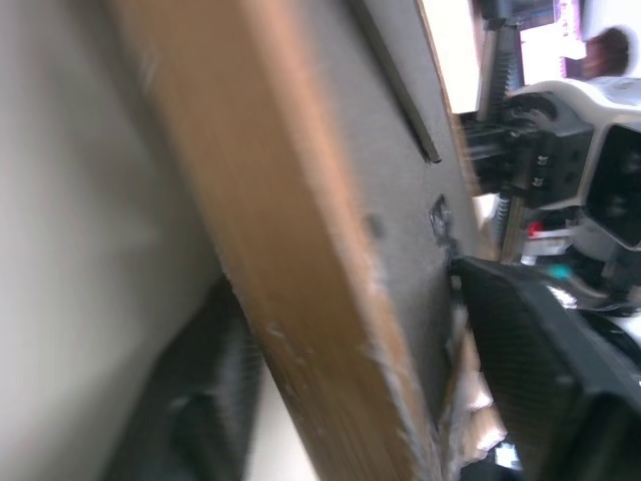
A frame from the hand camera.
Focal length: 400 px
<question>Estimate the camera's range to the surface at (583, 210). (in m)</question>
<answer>0.184</answer>
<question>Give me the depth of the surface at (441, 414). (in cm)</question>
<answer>8.0</answer>
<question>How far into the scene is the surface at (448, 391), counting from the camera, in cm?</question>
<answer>8.7</answer>
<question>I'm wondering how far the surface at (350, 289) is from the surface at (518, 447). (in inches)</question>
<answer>1.9</answer>
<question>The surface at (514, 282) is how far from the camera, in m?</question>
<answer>0.077</answer>
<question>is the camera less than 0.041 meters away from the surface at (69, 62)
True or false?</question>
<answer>False</answer>
